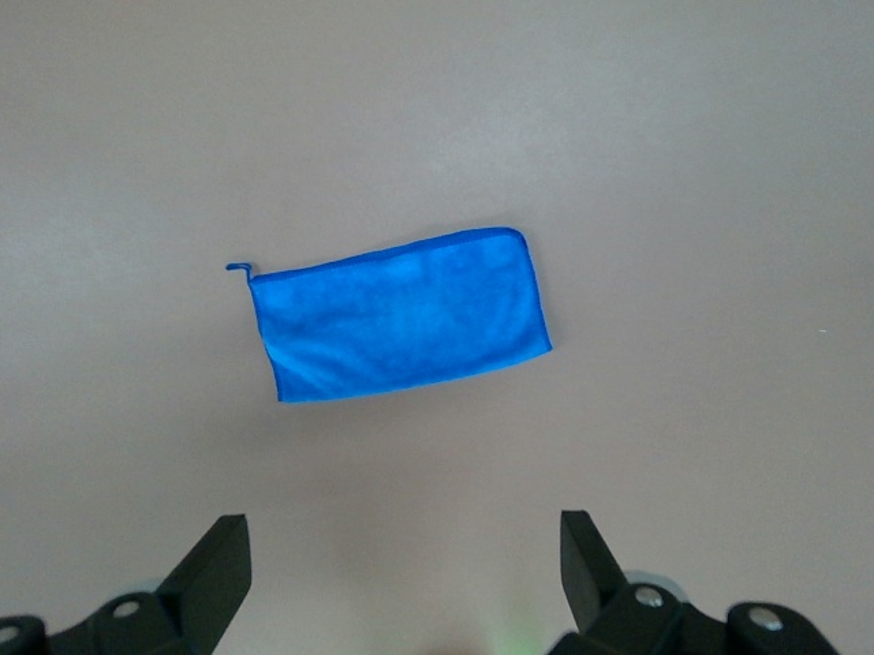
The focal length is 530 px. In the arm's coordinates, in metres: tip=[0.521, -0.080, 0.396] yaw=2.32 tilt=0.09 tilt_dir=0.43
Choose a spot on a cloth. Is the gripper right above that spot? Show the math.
Cloth: pixel (441, 307)
Going straight down, the gripper lands at: (437, 308)
Gap right in the picture ≈ 0.005 m
Gap up in the picture ≈ 0.001 m
Picture right, in the arm's axes = (cos(yaw), sin(yaw)) = (cos(2.32), sin(2.32)) = (-0.681, 0.732)
Picture up, in the arm's axes = (-sin(yaw), cos(yaw)) = (-0.732, -0.681)
Move = gap right × picture right + gap up × picture up = 0.005 × (-0.681, 0.732) + 0.001 × (-0.732, -0.681) = (-0.004, 0.003) m
Target = tip + move = (0.521, -0.080) + (-0.004, 0.003) = (0.517, -0.077) m
Length of the move = √((-0.004)² + 0.003²) = 0.005 m
Lined up (within 0.02 m)? 0.005 < 0.02, so yes
